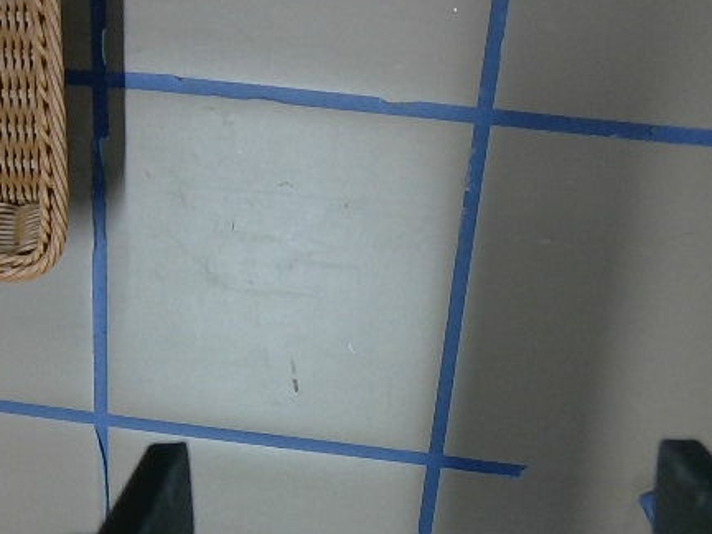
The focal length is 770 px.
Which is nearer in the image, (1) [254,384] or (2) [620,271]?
(2) [620,271]

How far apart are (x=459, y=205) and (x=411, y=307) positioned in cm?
7.5

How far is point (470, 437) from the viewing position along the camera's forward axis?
0.53m

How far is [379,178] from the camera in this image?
0.48 metres

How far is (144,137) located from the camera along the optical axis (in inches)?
19.18

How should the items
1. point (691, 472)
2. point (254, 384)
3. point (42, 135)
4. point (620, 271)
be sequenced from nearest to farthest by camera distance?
point (691, 472)
point (42, 135)
point (620, 271)
point (254, 384)

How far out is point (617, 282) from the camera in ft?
1.60

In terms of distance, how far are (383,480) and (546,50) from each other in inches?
12.12

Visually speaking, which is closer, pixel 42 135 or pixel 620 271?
pixel 42 135

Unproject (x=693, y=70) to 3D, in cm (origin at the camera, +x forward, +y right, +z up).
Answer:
(44.8, 19.7, 11.5)

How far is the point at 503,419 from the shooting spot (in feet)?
1.72

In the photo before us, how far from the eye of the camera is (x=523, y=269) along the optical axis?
49.1 cm

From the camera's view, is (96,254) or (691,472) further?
(96,254)

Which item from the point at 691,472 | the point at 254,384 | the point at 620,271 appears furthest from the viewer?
the point at 254,384

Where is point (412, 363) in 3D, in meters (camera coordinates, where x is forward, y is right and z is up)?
(0.517, 0.038, -0.065)

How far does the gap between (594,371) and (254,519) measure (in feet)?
0.87

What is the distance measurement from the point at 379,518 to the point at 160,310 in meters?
0.21

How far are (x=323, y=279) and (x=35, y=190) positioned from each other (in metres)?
0.19

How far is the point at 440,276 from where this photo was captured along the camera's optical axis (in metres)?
0.50

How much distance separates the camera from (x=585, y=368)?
0.51 meters

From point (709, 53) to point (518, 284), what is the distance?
17.6 cm

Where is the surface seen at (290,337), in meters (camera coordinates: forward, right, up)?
(0.519, -0.044, -0.047)

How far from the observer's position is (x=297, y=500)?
0.56 meters
